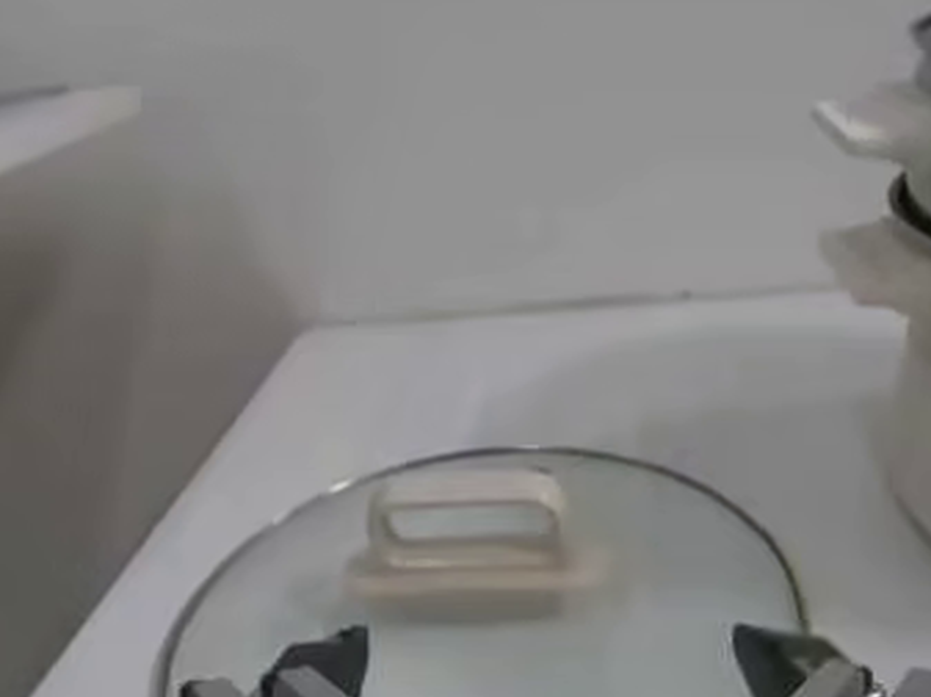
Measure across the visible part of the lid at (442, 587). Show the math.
Physical size ~ 28.7 cm
Edge pixels: (200, 587), (797, 587)
Size in the image = 797 - 200 = 597 px
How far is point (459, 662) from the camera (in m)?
0.388
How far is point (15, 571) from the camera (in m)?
0.912
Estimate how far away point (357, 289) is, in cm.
75.1
